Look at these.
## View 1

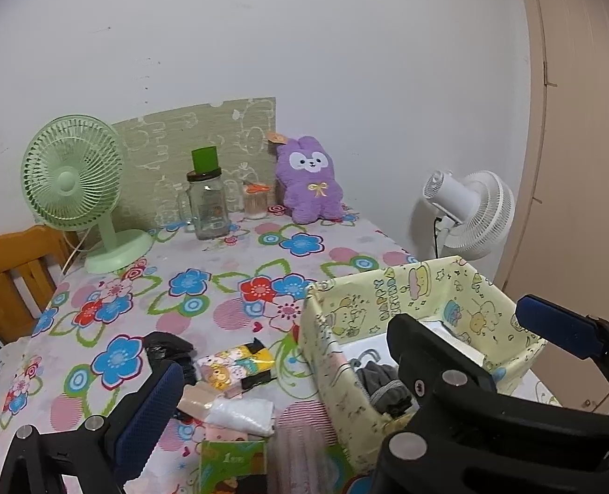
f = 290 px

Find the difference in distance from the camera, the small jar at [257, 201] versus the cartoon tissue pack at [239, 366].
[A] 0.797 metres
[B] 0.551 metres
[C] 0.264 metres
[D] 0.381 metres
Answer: [D]
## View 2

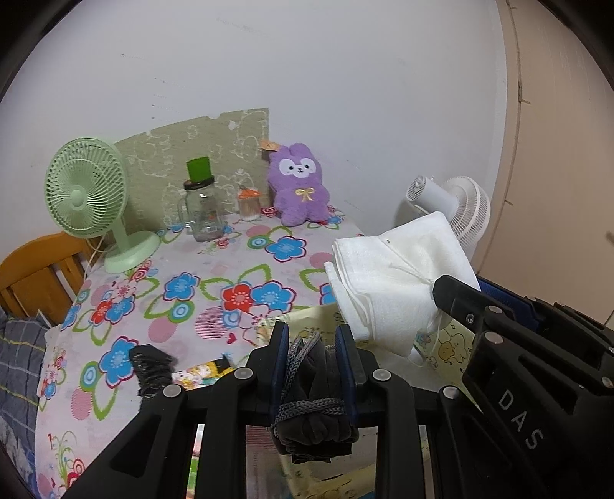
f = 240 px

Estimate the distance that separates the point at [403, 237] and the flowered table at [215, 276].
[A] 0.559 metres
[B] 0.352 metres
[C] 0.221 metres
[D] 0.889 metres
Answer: [B]
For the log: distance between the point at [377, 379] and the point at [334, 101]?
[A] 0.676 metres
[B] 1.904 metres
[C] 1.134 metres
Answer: [A]
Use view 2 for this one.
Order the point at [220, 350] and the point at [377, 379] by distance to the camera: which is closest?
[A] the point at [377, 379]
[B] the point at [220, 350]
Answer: [A]
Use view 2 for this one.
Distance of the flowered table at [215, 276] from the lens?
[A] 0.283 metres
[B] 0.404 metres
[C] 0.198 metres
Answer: [B]
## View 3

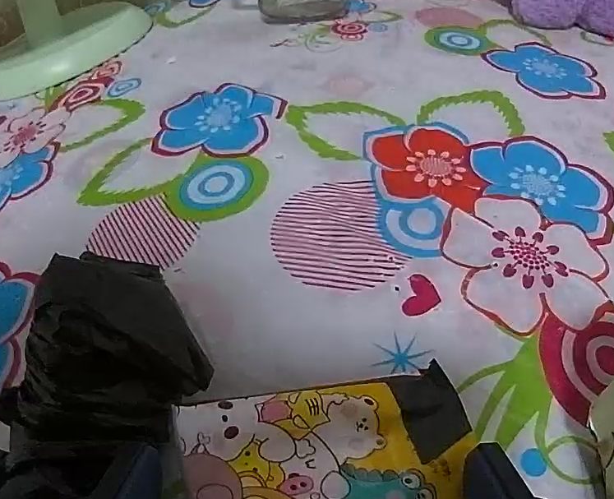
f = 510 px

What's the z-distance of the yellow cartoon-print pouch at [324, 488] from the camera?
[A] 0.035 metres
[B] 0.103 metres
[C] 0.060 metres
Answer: [B]
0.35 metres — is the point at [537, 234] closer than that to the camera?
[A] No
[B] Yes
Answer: [B]
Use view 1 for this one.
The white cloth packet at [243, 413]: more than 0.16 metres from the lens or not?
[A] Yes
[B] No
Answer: [A]
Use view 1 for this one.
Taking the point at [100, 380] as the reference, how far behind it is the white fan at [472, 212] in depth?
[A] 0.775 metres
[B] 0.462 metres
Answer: [B]
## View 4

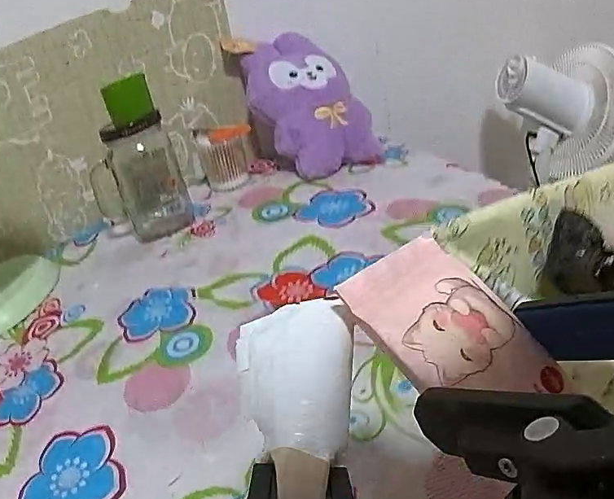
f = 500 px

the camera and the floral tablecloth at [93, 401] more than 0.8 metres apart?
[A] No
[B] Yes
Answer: [A]
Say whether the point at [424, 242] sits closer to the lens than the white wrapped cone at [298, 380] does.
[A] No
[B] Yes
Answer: [A]
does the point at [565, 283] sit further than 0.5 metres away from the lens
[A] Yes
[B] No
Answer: [B]
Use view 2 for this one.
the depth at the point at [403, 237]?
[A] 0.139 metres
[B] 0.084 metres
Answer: [A]
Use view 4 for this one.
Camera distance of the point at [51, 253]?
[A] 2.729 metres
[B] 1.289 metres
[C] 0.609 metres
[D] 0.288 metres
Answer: [C]
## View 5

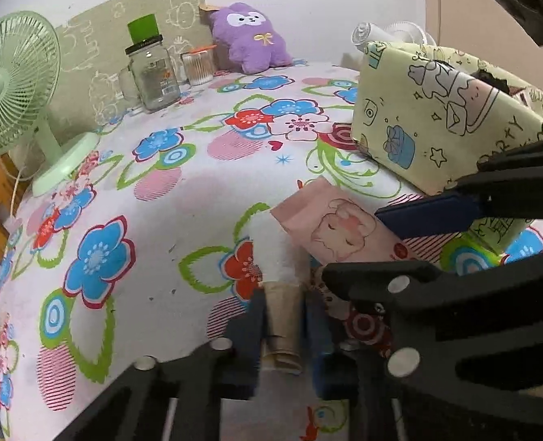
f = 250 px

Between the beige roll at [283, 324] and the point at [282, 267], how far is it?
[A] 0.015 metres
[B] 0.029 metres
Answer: [B]
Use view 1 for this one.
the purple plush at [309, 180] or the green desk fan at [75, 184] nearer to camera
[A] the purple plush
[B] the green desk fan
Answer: [B]
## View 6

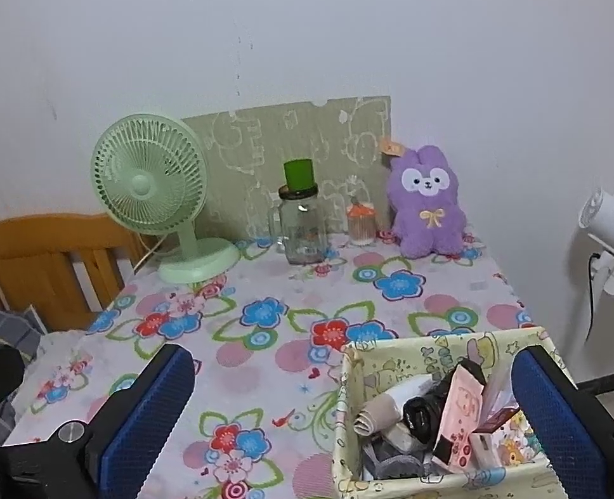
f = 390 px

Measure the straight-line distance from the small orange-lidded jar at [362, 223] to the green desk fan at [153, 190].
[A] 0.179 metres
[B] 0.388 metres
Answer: [B]
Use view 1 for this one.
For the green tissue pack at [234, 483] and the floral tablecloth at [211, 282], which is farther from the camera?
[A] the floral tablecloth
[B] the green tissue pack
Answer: [A]
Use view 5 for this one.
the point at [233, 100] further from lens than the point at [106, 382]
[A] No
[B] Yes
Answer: [B]
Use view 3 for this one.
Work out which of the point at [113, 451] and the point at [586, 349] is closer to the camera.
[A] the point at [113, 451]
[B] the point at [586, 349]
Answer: [A]
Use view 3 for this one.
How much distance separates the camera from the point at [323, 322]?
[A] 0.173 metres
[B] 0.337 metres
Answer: [A]
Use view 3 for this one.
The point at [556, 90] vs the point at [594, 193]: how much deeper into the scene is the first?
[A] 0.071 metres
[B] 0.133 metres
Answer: [A]
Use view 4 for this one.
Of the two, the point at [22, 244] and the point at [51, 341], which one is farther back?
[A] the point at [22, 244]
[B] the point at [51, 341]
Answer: [A]
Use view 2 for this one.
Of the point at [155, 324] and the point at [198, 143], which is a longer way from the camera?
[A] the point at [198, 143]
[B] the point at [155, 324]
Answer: [A]
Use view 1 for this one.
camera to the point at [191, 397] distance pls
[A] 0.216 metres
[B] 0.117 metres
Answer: [A]
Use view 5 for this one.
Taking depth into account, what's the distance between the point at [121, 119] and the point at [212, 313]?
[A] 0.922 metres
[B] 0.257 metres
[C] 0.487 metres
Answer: [C]
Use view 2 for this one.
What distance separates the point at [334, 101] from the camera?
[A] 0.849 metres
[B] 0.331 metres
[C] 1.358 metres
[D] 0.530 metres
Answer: [D]
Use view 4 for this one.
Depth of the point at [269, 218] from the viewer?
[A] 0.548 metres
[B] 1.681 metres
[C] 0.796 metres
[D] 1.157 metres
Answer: [A]
